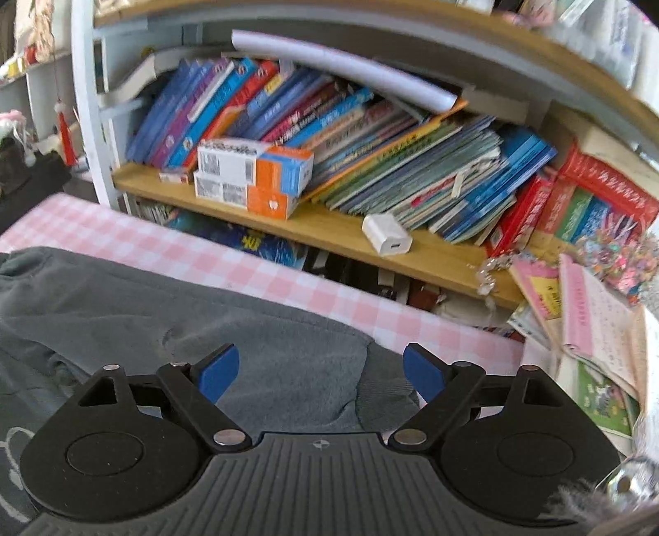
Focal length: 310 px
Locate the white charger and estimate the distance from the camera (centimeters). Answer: [388, 238], 33.8 centimeters
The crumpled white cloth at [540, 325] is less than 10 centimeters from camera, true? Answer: Not in frame
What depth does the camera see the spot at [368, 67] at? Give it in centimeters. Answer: 20.0 centimeters
